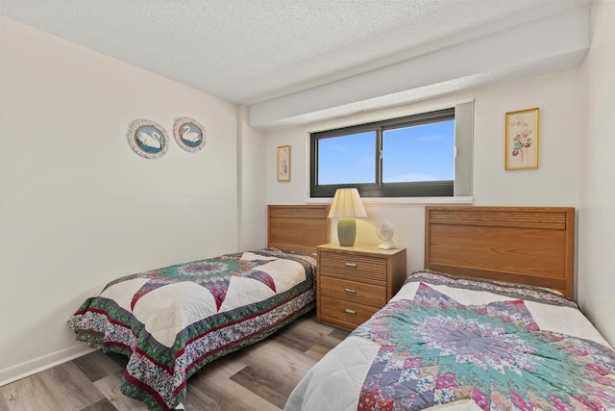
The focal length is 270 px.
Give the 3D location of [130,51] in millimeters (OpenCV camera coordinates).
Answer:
(-1362, -1181, 2082)

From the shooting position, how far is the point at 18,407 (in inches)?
58.8

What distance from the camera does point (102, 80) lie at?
2123 mm

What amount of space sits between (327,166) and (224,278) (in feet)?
5.57

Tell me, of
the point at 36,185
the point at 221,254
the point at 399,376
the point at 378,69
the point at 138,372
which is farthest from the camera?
the point at 221,254

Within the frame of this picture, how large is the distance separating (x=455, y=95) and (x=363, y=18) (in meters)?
1.04

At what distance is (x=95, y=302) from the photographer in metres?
1.97

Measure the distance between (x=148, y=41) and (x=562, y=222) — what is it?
312cm

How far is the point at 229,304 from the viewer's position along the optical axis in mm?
1895

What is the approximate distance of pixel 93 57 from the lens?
2.08 metres

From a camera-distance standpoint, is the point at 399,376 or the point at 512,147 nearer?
the point at 399,376

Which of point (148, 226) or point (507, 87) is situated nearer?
point (507, 87)

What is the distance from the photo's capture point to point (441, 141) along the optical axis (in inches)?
94.4

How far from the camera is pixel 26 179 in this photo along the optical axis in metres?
1.78

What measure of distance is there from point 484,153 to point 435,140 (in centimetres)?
45

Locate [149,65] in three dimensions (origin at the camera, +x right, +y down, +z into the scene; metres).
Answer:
(-1.35, -1.19, 2.31)

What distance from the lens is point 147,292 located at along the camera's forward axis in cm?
178

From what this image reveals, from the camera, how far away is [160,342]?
151 cm

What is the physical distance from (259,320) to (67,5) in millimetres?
2369

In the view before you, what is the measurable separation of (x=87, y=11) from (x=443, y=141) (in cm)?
272

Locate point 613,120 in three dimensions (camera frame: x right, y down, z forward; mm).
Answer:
(1303, -360, 1153)

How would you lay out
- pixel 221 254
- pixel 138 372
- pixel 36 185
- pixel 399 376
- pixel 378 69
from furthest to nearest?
pixel 221 254, pixel 378 69, pixel 36 185, pixel 138 372, pixel 399 376

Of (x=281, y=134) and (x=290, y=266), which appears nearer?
(x=290, y=266)
